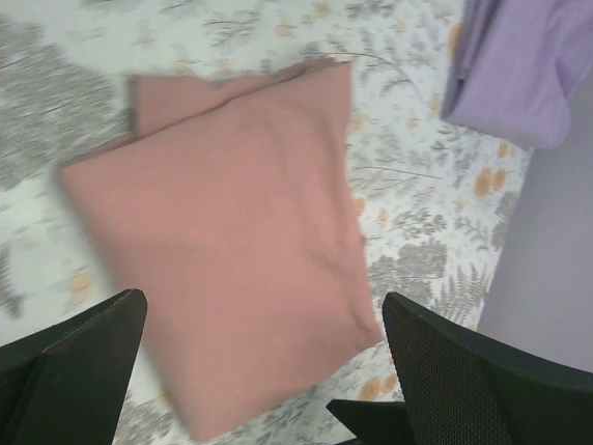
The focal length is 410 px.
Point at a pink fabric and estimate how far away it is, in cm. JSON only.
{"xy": [223, 213], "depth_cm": 28.0}
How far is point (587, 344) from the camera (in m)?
0.54
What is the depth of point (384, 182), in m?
0.41
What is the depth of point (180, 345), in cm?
29.2
